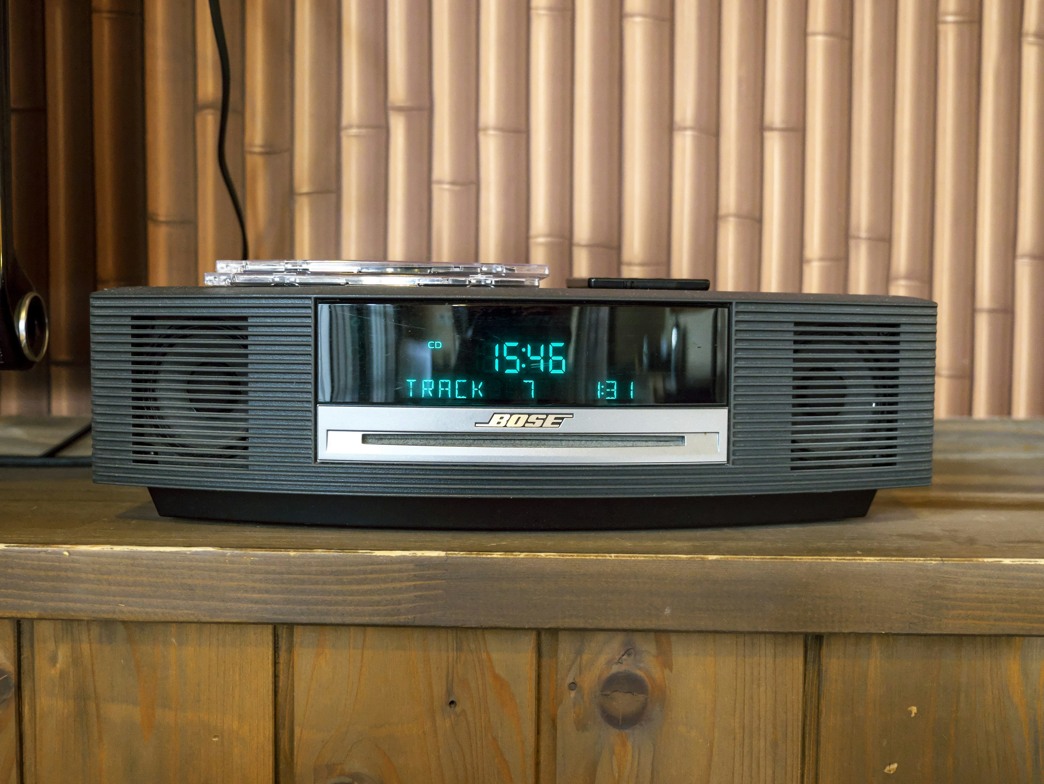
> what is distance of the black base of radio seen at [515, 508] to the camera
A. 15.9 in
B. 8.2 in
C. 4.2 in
A.
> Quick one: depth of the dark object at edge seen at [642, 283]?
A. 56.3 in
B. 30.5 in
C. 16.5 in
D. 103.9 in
C.
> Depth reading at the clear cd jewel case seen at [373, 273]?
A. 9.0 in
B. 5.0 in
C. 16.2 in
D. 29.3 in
C.
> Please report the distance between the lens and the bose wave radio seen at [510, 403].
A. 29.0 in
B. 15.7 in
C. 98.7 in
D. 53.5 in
B.
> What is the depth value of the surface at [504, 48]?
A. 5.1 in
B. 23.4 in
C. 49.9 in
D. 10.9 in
B.
